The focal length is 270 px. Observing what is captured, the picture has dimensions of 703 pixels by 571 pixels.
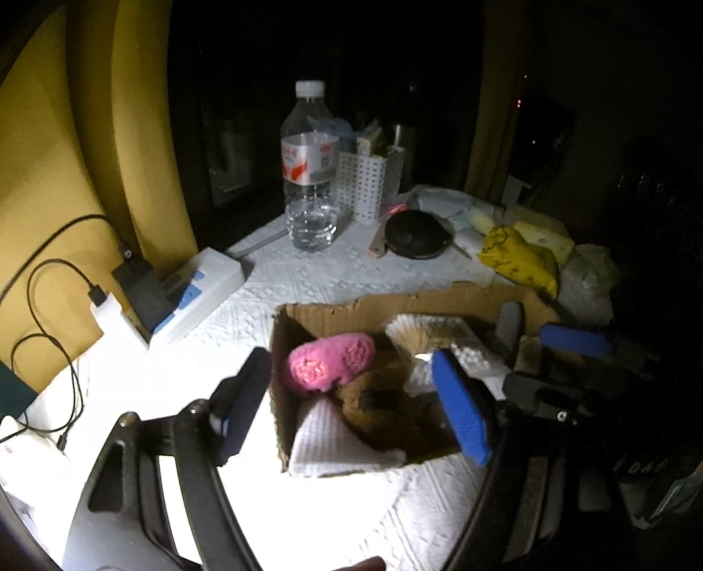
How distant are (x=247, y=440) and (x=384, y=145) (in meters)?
0.441

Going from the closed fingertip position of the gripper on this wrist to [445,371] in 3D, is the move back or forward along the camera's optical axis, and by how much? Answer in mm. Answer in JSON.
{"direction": "back", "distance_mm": 30}

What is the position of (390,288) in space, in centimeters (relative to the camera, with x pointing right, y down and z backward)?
(5.0, 0.6, -32.9)

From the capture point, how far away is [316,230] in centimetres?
35.2

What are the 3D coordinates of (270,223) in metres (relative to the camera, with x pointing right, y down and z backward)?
(-0.126, -0.095, -0.410)

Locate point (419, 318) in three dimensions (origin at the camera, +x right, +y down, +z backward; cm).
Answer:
(5.9, 3.0, -22.2)

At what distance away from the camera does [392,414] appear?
15.7 cm

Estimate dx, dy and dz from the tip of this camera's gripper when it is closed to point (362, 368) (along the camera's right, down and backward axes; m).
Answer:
(0.010, 0.032, -0.072)

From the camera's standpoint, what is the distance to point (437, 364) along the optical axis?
110 millimetres

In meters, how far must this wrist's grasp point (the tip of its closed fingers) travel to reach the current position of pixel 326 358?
0.064

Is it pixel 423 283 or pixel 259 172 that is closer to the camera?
pixel 423 283

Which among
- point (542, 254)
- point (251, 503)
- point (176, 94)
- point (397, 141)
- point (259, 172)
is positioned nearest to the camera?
point (251, 503)

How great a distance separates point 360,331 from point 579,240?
87.33 inches

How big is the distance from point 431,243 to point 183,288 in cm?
31.9

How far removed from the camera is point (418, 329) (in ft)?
0.691

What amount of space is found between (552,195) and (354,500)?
2189 mm

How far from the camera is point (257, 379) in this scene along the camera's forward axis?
9.7cm

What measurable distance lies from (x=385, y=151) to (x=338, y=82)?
19.4cm

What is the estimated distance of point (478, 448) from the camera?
0.063 metres

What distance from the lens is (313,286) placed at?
0.322m

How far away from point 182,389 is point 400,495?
213mm

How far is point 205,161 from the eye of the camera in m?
0.309

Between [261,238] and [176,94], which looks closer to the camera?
[176,94]

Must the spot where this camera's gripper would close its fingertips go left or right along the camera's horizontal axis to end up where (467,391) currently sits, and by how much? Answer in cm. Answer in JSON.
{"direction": "right", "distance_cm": 4.1}

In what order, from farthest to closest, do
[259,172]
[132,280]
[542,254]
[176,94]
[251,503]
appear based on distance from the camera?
1. [259,172]
2. [542,254]
3. [176,94]
4. [132,280]
5. [251,503]

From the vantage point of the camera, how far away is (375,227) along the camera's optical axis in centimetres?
42.9

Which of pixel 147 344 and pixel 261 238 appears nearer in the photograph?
pixel 147 344
